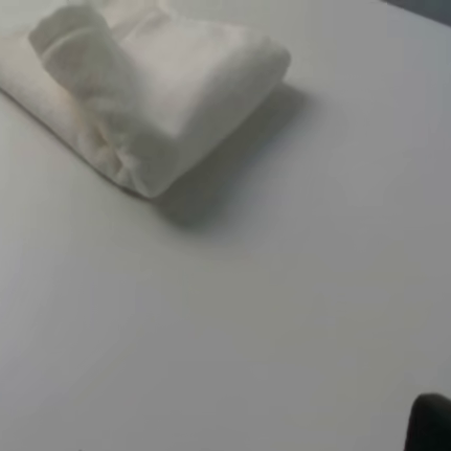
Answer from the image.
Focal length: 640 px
Tell me the up/down offset of the towel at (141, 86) relative to the end effector's line of sight in the wrist image. Answer in millimeters. Digits only. Count up as positive.
Answer: +7
What is the remaining forward travel for the fingers to reach the towel (millimeters)? Digits only.
Answer: 371
